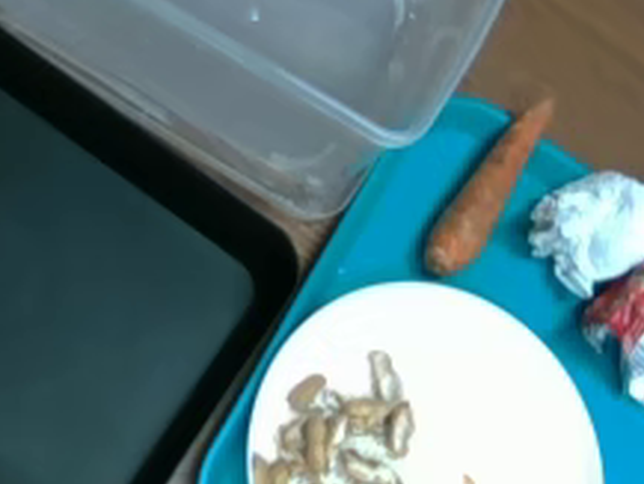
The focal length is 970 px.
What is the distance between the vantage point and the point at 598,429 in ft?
1.800

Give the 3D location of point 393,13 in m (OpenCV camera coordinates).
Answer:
(0.039, -0.133, 0.584)

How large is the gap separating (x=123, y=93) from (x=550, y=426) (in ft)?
0.922

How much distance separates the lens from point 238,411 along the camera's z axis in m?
0.468

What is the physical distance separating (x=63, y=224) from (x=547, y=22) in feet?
1.090

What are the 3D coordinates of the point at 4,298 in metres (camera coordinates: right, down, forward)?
(-0.154, 0.027, 0.451)

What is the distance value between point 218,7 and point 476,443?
273mm

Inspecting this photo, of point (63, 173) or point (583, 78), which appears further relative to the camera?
point (583, 78)

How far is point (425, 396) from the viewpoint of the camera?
1.672 feet

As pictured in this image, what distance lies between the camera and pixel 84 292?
18.36 inches

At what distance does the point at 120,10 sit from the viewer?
0.437 metres

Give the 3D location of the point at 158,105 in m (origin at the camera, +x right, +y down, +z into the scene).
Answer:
(-0.086, -0.071, 0.501)

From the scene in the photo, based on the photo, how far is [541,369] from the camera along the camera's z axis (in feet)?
1.719

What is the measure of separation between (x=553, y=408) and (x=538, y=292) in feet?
0.227

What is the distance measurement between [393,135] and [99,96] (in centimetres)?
15.5

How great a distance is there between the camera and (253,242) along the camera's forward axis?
0.497 metres

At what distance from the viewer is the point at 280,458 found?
469 mm

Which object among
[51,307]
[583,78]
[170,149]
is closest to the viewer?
[51,307]

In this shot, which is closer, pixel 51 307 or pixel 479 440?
pixel 51 307

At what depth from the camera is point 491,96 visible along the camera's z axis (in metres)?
0.597

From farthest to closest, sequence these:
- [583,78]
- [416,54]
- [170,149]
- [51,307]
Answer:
[583,78]
[416,54]
[170,149]
[51,307]

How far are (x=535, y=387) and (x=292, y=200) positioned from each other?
0.521 ft

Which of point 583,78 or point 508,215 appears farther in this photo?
point 583,78
